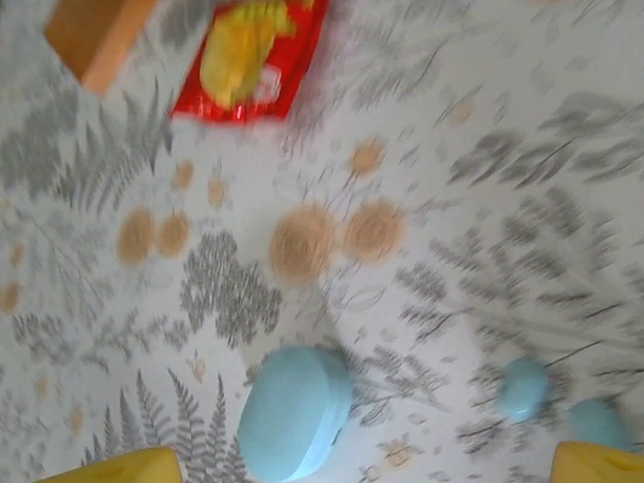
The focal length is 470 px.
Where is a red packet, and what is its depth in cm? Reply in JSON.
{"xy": [253, 59], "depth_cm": 26.4}
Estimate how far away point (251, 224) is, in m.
0.26
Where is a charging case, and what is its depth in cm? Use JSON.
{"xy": [297, 410], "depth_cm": 19.2}
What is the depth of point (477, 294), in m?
0.19
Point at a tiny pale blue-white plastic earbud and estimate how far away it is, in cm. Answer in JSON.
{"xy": [524, 384], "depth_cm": 15.9}
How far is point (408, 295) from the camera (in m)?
0.20
